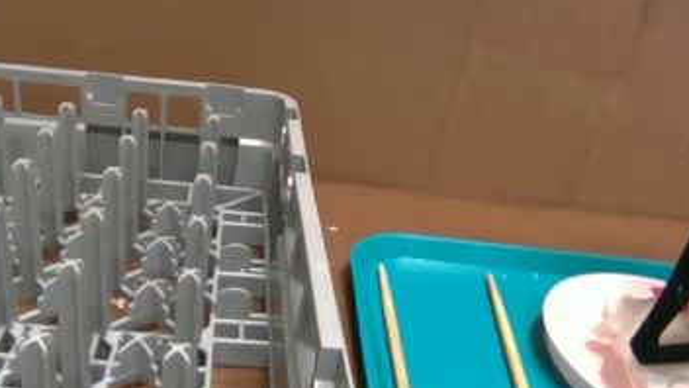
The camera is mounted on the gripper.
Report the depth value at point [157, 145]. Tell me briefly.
I'd say 507 mm.
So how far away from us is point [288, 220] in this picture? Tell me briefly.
The depth is 363 mm.
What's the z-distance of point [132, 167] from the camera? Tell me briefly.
About 439 mm from the camera.
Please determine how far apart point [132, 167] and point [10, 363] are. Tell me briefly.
Just about 176 mm.
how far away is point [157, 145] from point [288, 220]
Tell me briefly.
Around 195 mm, point to point.
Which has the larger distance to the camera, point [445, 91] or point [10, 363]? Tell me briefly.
Point [445, 91] is the farther one.
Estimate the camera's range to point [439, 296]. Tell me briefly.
I'd say 459 mm.
